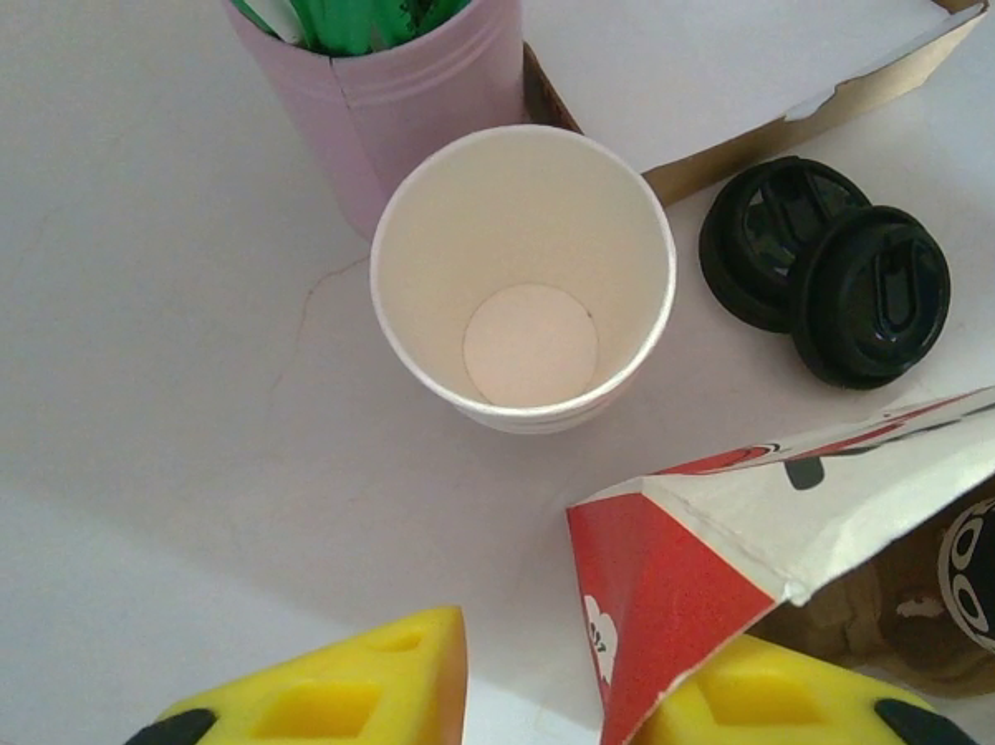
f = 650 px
### Give the end-effector-frame move to the paper cup at column 523, row 260, all three parts.
Left by 0 inches; up by 0 inches; forward by 8 inches.

### So is the cardboard box at column 891, row 75 left of the fingers, or right of them?
[A] right [B] left
[A]

### Is the black lid at column 770, row 214 leftwards compared to the claw?
[A] No [B] Yes
[A]

### what's the forward distance to the black lid at column 770, row 214 from the fingertips along the gripper's axis
[A] 3 inches [B] 10 inches [C] 6 inches
[B]

